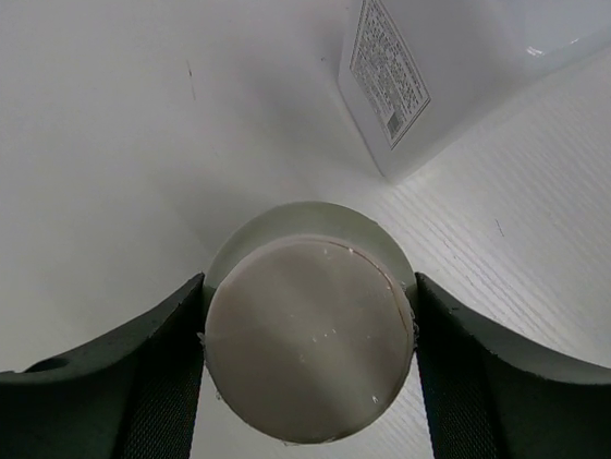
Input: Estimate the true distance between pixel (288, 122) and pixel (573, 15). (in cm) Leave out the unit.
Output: 17.9
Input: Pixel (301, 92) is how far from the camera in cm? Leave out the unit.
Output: 25.3
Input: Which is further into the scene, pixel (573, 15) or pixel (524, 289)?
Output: pixel (524, 289)
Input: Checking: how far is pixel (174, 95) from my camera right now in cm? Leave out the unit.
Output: 25.4
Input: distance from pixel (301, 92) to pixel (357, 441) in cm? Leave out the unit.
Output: 20.7
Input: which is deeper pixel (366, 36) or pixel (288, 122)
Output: pixel (288, 122)
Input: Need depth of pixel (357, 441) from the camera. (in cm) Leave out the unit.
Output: 24.4
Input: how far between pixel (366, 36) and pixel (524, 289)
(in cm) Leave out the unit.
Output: 17.4
